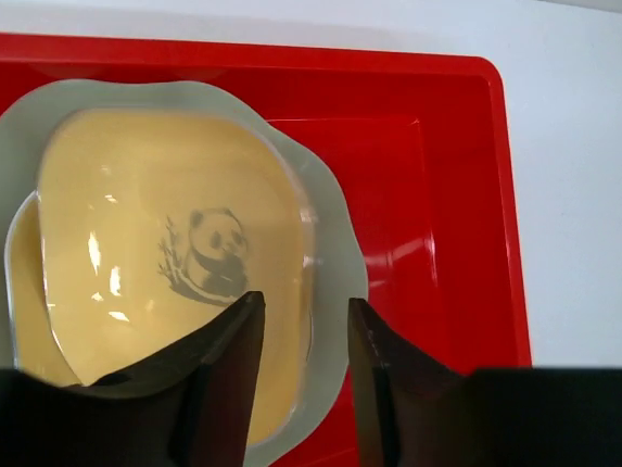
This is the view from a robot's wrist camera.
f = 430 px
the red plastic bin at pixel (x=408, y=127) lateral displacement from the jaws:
8cm to the right
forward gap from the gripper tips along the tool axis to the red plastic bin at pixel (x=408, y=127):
22cm
